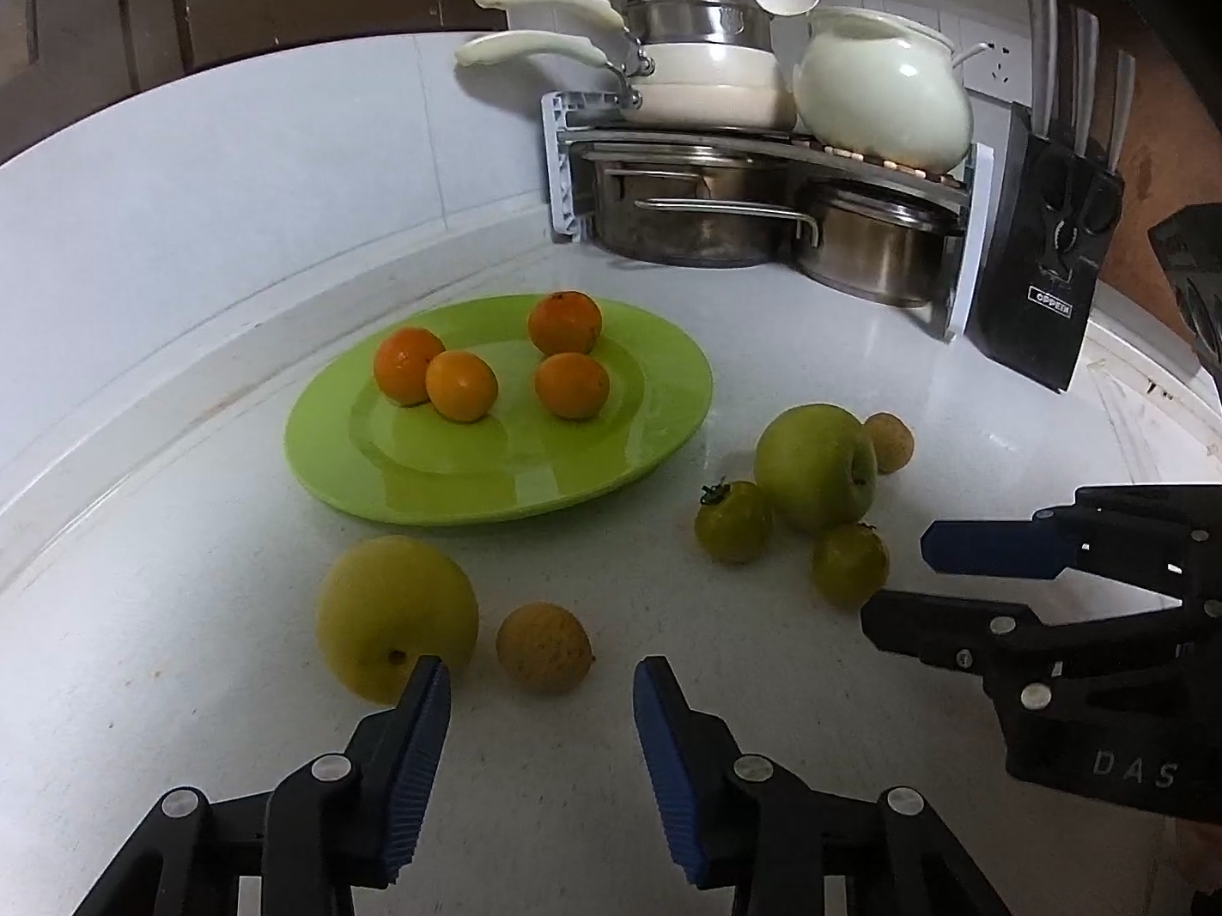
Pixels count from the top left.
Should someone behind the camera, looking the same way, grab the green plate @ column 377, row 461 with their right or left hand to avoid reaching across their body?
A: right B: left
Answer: B
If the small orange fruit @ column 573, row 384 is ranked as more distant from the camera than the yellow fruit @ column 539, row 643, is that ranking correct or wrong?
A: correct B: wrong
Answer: A
